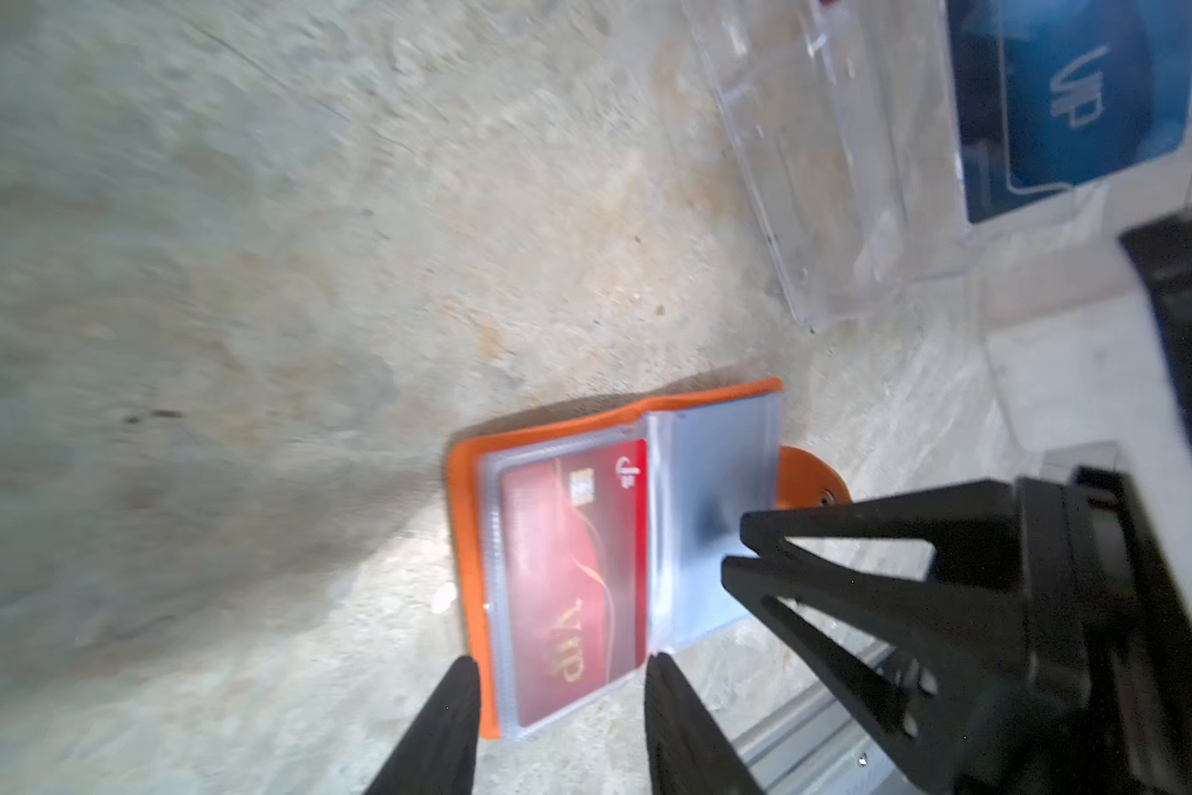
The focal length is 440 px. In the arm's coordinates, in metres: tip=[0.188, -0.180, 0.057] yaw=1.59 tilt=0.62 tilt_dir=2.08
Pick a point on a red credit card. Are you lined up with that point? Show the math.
Red credit card: at (572, 501)
Going straight down, the gripper lands at: (471, 578)
Offset right in the image ≈ 0.032 m
Offset up in the image ≈ 0.018 m
Image right, in the arm's axes = (cos(yaw), sin(yaw)) = (cos(1.59), sin(1.59)) = (-0.019, 1.000)
Image up, in the arm's axes = (-sin(yaw), cos(yaw)) = (-1.000, -0.019)
Move = offset right × image right + offset up × image up = 0.032 × (-0.019, 1.000) + 0.018 × (-1.000, -0.019) = (-0.019, 0.032) m
Target = tip + move = (0.188, -0.180) + (-0.019, 0.032) = (0.169, -0.148) m
Distance to move = √((-0.019)² + 0.032²) = 0.037 m
Lined up (within 0.02 m)? 0.037 ≥ 0.02, so no
